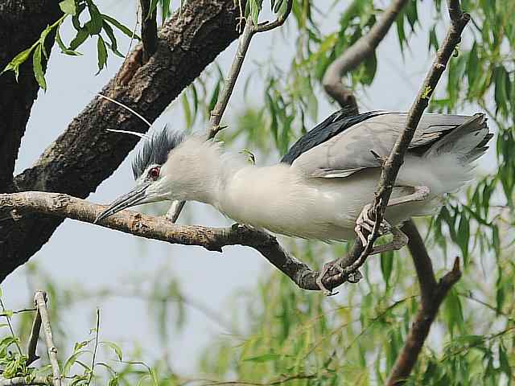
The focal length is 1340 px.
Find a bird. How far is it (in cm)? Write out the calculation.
Location: (315, 174)
Endpoints: (96, 219), (482, 154)
Size in the image = sqrt((482 - 96)^2 + (219 - 154)^2) = 391 px
Physical size ≈ 54.0 cm
Distance from the camera = focal length * physical size / size in the image = 1340 * 54.0 / 391 = 185.1 cm
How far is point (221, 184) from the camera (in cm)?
195.2
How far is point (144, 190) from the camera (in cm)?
199.8
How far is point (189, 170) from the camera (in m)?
1.977
